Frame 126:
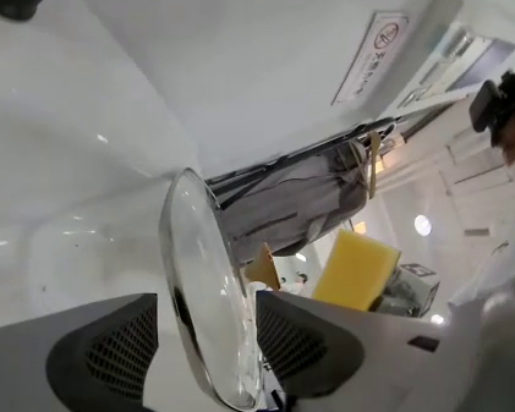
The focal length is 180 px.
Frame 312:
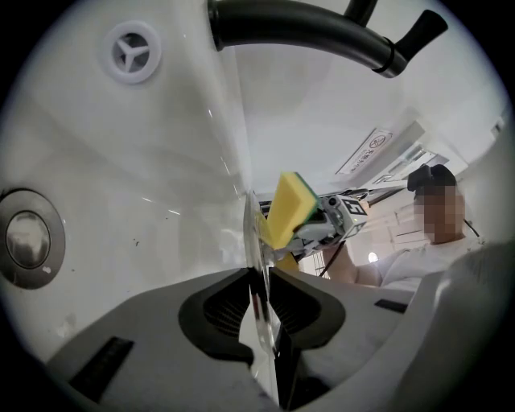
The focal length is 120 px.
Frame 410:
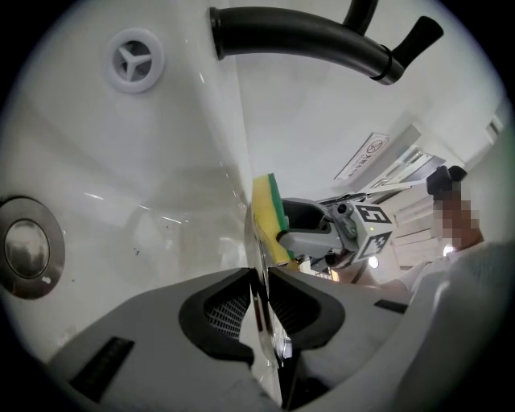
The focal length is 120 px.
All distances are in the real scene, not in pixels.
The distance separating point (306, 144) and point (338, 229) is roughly 21 centimeters.
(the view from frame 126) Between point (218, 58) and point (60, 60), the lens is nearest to point (60, 60).
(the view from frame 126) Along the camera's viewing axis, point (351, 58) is 30 centimeters out.
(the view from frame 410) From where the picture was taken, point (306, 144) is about 26 centimeters away.
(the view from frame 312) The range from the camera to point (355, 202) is 24 centimeters.
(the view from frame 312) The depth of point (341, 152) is 32 centimeters.
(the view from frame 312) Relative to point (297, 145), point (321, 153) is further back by 4 centimeters.
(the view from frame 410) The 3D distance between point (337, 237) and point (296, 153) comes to 22 centimeters.
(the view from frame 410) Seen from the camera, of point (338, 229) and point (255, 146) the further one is point (255, 146).
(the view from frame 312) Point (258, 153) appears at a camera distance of 28 centimeters.
